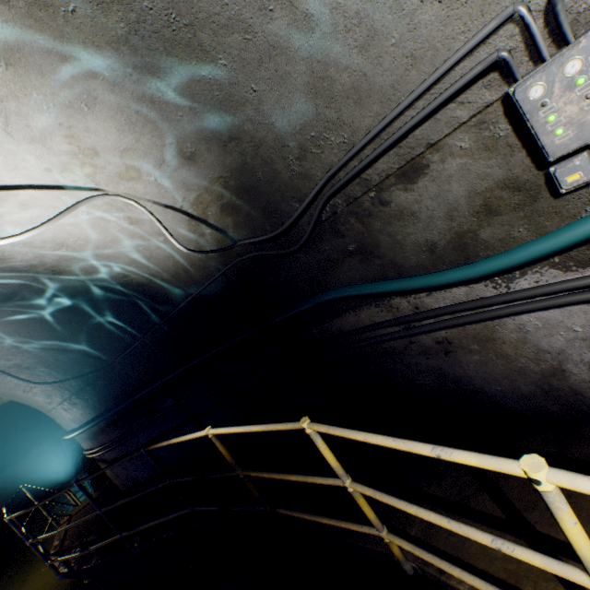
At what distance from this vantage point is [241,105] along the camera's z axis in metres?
1.90

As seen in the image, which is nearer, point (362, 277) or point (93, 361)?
point (362, 277)

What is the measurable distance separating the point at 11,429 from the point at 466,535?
1759 cm

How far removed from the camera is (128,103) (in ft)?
6.15

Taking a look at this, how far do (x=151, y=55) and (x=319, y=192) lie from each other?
1331 mm

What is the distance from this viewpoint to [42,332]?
429cm

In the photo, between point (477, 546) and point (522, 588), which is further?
point (477, 546)

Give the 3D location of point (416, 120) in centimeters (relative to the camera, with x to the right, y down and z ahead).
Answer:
(66, -95, 161)

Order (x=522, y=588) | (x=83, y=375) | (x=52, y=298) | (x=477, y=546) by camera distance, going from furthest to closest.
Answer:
(x=83, y=375) > (x=52, y=298) > (x=477, y=546) > (x=522, y=588)

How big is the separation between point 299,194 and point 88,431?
6.00 metres

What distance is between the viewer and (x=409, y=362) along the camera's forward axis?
9.59 ft

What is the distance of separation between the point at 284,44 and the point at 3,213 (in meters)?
2.62

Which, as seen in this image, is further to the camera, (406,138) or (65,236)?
(65,236)

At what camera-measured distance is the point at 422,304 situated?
2.51 meters

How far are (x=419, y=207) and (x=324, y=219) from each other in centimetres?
79

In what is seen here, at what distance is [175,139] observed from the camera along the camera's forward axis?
215cm

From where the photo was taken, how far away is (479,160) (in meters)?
1.68

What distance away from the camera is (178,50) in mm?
1603

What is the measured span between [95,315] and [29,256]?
135 cm

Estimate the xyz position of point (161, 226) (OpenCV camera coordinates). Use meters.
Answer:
(-1.21, -0.63, 2.69)

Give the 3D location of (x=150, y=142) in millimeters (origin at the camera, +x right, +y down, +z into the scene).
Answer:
(-1055, -1115, 2156)

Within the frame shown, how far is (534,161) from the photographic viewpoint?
1545 mm

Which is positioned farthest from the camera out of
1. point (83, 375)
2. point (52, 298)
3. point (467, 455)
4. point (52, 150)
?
point (83, 375)
